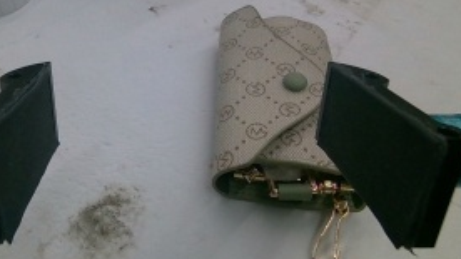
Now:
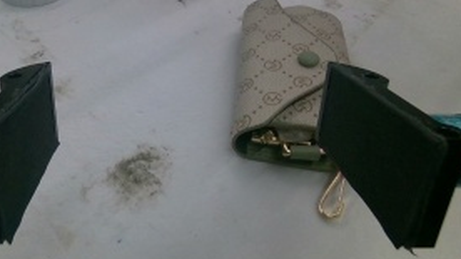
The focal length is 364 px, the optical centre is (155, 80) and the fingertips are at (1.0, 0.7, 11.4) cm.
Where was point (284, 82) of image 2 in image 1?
[270, 111]
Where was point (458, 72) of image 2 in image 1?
[448, 85]
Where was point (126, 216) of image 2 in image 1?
out of view
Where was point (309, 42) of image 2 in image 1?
[295, 61]
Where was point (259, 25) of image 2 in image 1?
[239, 41]
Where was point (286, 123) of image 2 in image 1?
[273, 159]
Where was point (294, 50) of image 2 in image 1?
[279, 71]
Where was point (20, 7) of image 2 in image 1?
out of view
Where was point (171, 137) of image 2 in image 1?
[142, 175]
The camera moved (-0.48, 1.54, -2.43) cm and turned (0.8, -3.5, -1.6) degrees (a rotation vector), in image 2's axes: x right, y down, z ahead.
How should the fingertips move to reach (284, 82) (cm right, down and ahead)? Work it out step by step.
In image 1: (270, 111)
Lens distortion: small
With the camera's turn undone = (270, 111) rotated by (-0.8, 3.5, 1.6) degrees = (294, 120)
Shift in y = 120 - 82 = 38 px
Pixels from centre = 120 - 80 = 40 px
Depth = (focal length * move down - pixels from centre * move ahead) / shift = (364 * 1.54 - 40 * (-2.43)) / 38 = (560.56 - (-97.2)) / 38 = 657.76 / 38 = 17.3 cm
Right of the camera = (x - centre x) * depth / focal length = (284 - 155) * 17.3 / 364 = 6.1 cm
Down from the camera = (y - centre y) * depth / focal length = (82 - 80) * 17.3 / 364 = 0.1 cm
Offset = (right, down, depth) - fingertips = (6.1, 0.1, 17.3) - (1.0, 0.7, 11.4) = (5.1, -0.6, 5.9) cm
Between the fingers? no
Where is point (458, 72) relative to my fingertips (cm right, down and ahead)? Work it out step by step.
In image 1: (448, 85)
Lens distortion: small
With the camera's turn undone = (448, 85) rotated by (-0.8, 3.5, 1.6) degrees = (486, 99)
Shift in x = 486 - 458 = 28 px
Pixels from centre = 486 - 155 = 331 px
Depth = (focal length * move right - pixels from centre * move ahead) / shift = (364 * (-0.48) - 331 * (-2.43)) / 28 = (-174.72 - (-804.33)) / 28 = 629.61 / 28 = 22.5 cm
Right of the camera: about 19.0 cm
Down from the camera: about -0.5 cm
Offset = (right, down, depth) - fingertips = (19.0, -0.5, 22.5) - (1.0, 0.7, 11.4) = (18.0, -1.2, 11.1) cm
Between the fingers? no
